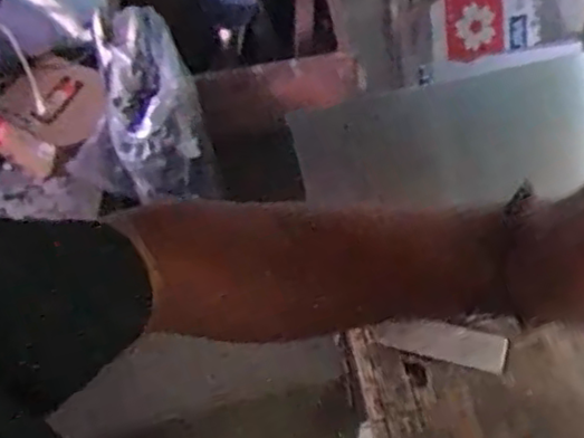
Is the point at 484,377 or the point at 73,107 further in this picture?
the point at 73,107

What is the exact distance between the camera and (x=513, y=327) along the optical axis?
2.626 feet

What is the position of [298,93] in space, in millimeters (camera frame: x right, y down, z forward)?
(13, -239, 1430)

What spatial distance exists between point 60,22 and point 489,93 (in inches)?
31.11

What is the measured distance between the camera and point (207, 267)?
0.420 meters

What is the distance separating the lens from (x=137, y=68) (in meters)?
1.365

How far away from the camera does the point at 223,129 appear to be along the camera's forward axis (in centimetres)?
148.6

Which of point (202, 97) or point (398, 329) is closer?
point (398, 329)

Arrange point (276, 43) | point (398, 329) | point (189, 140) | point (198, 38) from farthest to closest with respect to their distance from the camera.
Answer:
point (276, 43) > point (198, 38) > point (189, 140) > point (398, 329)

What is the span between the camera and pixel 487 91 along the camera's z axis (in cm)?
99.3

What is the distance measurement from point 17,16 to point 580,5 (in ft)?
3.989

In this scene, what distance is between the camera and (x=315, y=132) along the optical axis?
102.1 cm

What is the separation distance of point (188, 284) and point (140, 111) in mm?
894

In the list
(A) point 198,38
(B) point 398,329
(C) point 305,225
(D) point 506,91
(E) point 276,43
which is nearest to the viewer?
(C) point 305,225

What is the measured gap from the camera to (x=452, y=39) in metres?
1.742

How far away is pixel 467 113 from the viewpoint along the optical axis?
100.7 centimetres

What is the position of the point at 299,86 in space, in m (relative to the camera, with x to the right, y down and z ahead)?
(0.015, -0.250, 1.424)

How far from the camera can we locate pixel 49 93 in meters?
1.738

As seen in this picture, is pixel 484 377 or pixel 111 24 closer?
pixel 484 377

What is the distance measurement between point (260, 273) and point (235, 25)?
1.195 meters

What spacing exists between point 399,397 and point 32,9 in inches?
37.65

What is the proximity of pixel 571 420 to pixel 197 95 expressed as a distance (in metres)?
0.923

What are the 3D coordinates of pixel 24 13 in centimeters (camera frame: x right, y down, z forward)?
(-46.8, -35.8, 133.6)
